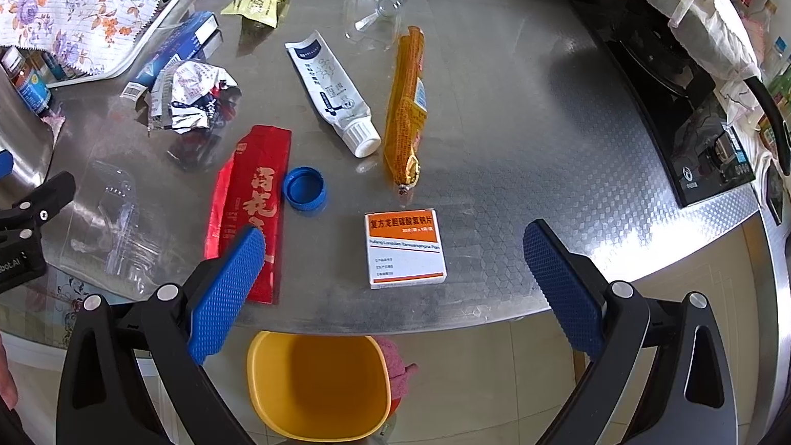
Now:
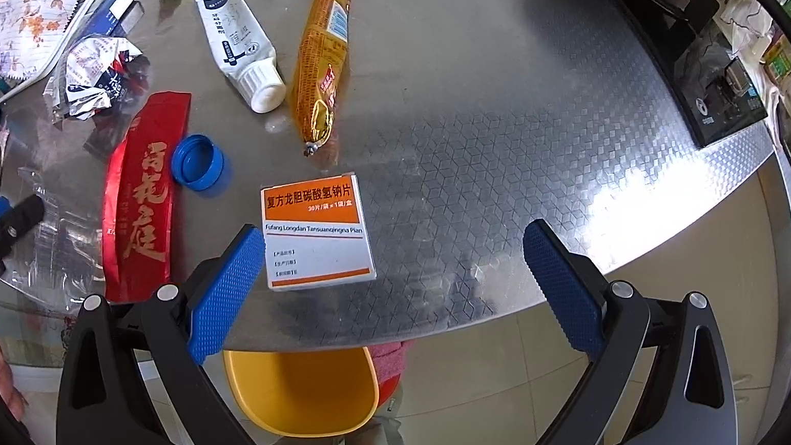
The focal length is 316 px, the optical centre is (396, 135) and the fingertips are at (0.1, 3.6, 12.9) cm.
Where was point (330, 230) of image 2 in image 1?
[417, 246]
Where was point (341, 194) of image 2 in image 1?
[425, 222]
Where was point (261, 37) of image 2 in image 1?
[356, 95]
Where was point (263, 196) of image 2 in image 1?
[367, 219]
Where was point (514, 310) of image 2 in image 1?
[530, 312]
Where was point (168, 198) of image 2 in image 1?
[276, 214]
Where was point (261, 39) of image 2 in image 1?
[355, 97]
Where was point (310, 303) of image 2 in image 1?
[393, 298]
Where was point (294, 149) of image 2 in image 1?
[384, 188]
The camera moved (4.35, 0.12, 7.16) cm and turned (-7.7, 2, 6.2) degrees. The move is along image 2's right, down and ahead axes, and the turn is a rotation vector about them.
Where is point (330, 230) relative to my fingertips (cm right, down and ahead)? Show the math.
In image 1: (417, 246)
Lens distortion: small
Corrected for the turn = (417, 246) rotated by (7.7, -2, -6.2) degrees = (415, 198)
Disparity in x = 415 - 330 = 85 px
Pixels from centre = 415 - 396 = 19 px
Depth = (focal length * move right - pixels from centre * move ahead) / disparity = (316 * 4.35 - 19 * 7.16) / 85 = (1374.6 - 136.04) / 85 = 1238.56 / 85 = 14.6 cm
Right of the camera ~ -3.2 cm
Down from the camera ~ 4.6 cm
Offset = (right, down, depth) - fingertips = (-3.2, 4.6, 14.6) - (0.1, 3.6, 12.9) = (-3.3, 1.0, 1.7) cm
If I closed now, would that point be between the fingertips? maybe
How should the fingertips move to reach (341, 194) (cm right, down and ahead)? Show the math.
In image 1: (425, 222)
Lens distortion: small
Corrected for the turn = (425, 222) rotated by (7.7, -2, -6.2) degrees = (420, 175)
Disparity in x = 420 - 341 = 79 px
Pixels from centre = 420 - 396 = 24 px
Depth = (focal length * move right - pixels from centre * move ahead) / disparity = (316 * 4.35 - 24 * 7.16) / 79 = (1374.6 - 171.84) / 79 = 1202.76 / 79 = 15.2 cm
Right of the camera = (x - centre x) * depth / focal length = (341 - 396) * 15.2 / 316 = -2.6 cm
Down from the camera = (y - centre y) * depth / focal length = (194 - 135) * 15.2 / 316 = 2.8 cm
Offset = (right, down, depth) - fingertips = (-2.6, 2.8, 15.2) - (0.1, 3.6, 12.9) = (-2.7, -0.8, 2.3) cm
If I closed now, would that point be between the fingertips? no
